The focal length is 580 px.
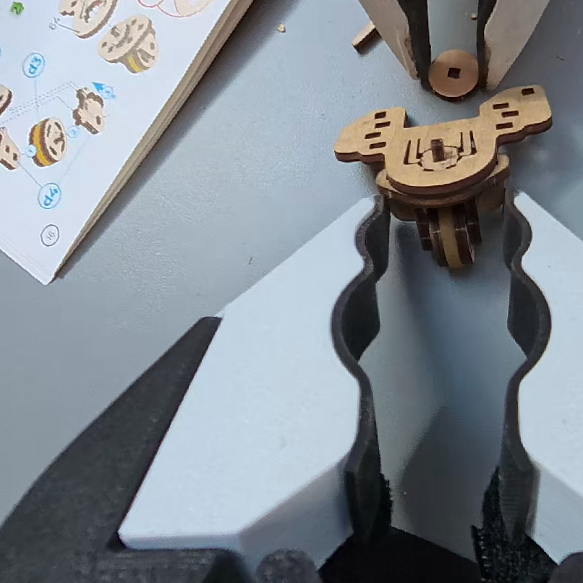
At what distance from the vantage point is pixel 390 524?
0.484ft

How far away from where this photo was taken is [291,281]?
10.6cm

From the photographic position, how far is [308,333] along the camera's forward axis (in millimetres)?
94

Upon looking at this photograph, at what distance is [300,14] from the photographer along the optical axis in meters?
0.18

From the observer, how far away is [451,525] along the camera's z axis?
14.2 cm

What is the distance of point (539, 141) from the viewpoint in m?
0.14
